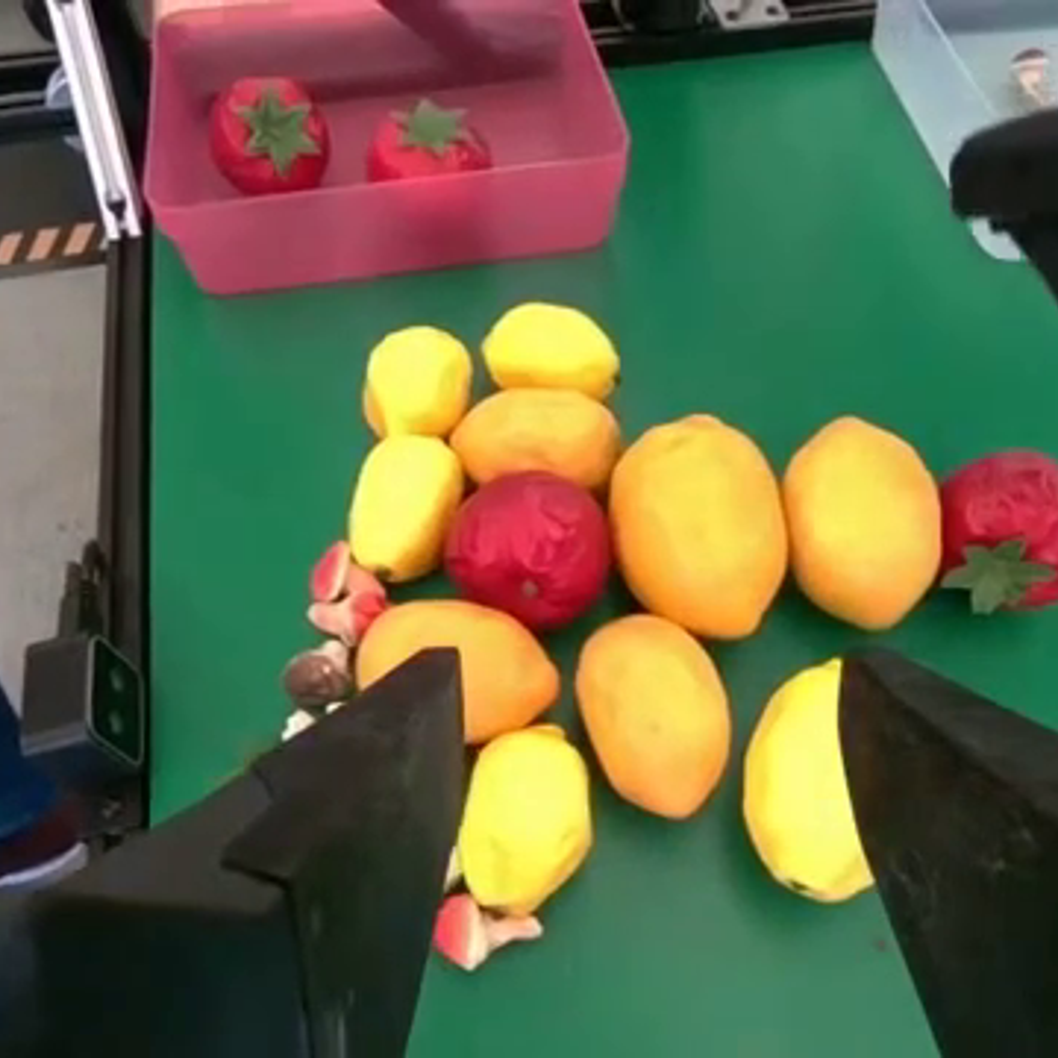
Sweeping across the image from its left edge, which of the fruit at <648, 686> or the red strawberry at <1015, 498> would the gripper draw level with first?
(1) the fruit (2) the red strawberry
(1) the fruit

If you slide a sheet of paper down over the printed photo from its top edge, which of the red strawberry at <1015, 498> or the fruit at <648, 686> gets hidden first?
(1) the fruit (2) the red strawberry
(2) the red strawberry

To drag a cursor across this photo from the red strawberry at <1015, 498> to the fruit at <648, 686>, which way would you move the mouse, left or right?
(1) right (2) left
(2) left

